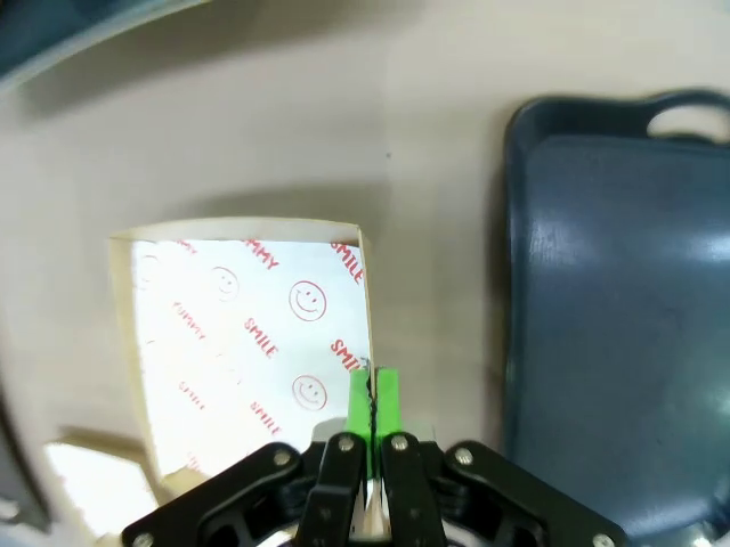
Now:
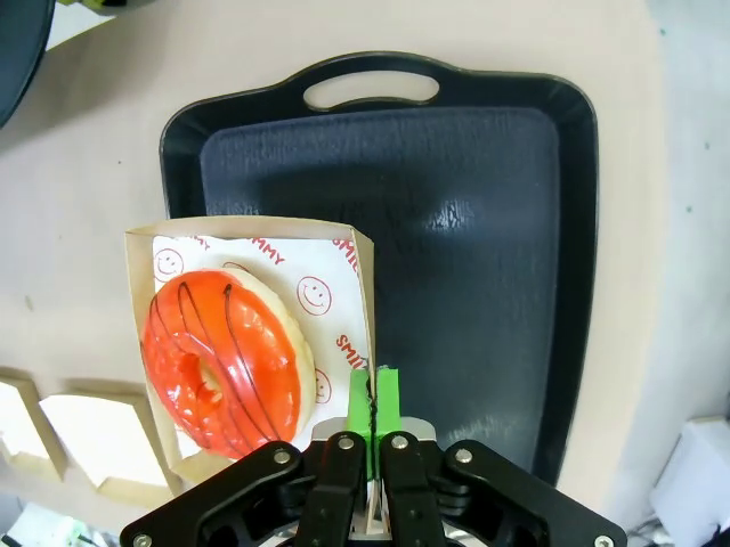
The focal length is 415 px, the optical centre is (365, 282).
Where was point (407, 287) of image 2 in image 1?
[698, 318]
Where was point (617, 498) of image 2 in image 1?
hidden
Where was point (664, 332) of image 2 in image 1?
hidden
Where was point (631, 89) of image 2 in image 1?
out of view
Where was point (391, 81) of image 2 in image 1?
[700, 120]
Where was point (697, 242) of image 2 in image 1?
out of view
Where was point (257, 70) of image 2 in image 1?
[584, 77]
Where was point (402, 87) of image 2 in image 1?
[707, 127]
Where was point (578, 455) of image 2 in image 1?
out of view
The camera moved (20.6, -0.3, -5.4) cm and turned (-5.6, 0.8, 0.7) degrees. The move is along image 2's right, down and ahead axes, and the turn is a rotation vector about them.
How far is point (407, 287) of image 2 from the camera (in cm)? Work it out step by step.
In image 1: (698, 318)
Lens distortion: too large to triangulate
Estimated depth ≈ 28.7 cm
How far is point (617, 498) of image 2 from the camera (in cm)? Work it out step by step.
In image 1: hidden, so can't triangulate
Estimated depth ≈ 142.8 cm
